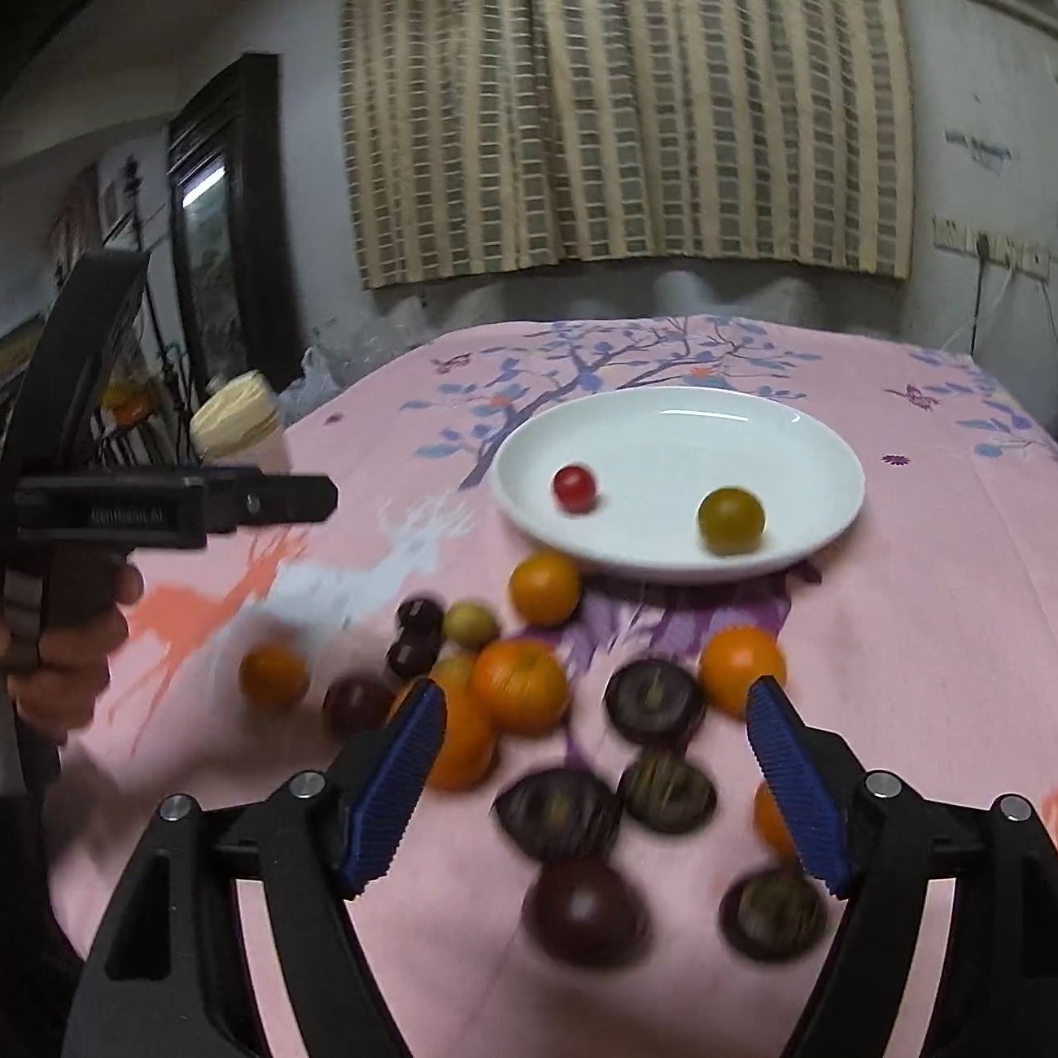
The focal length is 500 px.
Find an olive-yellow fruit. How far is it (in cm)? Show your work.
Position in the image: (730, 519)
Endpoints: (697, 524), (766, 518)
Apparent size = sqrt((766 - 697)**2 + (524 - 518)**2) = 69 px
True size ~ 3.9 cm
Depth = focal length * true size / apparent size = 500 * 3.9 / 69 = 28.3 cm
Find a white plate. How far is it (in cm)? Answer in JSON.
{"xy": [799, 440], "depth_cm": 37.1}
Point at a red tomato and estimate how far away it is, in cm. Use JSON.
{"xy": [573, 487], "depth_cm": 31.9}
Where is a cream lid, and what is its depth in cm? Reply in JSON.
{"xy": [238, 412], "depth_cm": 31.9}
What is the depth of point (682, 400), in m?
0.431
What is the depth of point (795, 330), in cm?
65.9
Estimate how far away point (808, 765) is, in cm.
8.1
